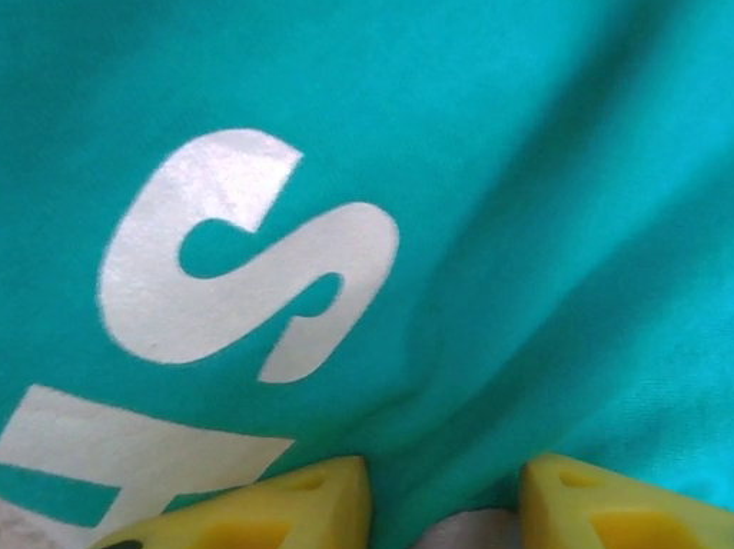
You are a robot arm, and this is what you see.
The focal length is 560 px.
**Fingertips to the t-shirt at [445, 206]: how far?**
4.7 centimeters

